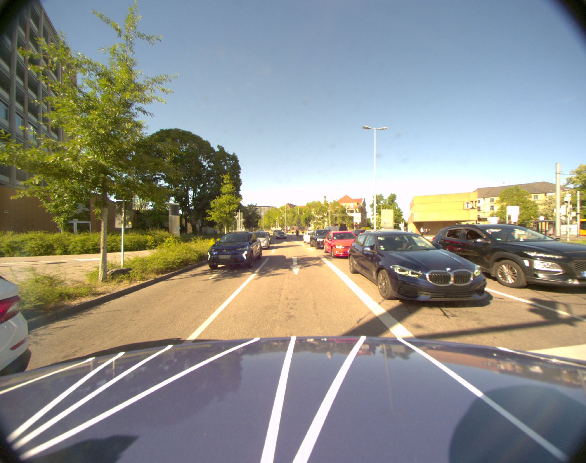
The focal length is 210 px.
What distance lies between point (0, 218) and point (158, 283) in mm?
21396

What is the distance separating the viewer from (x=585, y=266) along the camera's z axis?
13.5ft

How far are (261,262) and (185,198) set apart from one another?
100 ft

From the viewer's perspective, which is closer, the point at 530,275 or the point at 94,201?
the point at 530,275

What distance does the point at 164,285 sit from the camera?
22.5ft

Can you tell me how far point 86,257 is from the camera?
12.7 m

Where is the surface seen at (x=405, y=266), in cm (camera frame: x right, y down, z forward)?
(226, 67, 419)

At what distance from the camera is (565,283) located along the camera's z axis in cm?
423

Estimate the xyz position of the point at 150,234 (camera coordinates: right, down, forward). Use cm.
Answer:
(-1244, 6, 1783)

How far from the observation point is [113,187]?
5.83 metres

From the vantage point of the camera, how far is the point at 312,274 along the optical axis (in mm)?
7833

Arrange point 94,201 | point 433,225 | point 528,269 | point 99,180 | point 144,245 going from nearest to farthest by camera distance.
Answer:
point 528,269 < point 99,180 < point 94,201 < point 144,245 < point 433,225

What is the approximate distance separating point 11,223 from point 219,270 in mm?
21223

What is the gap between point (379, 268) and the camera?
464cm

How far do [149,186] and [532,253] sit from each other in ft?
36.1

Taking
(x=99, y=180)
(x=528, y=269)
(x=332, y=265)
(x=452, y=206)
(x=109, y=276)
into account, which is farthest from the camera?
(x=452, y=206)

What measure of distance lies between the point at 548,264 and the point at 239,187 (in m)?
38.3

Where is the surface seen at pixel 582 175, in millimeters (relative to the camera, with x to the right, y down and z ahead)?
(75778, -15308, 54112)

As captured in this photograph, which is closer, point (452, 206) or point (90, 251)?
point (90, 251)

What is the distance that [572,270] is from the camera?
13.5ft

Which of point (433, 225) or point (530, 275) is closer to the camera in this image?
point (530, 275)

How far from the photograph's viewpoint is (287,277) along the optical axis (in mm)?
7334

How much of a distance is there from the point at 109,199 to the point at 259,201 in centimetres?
3493
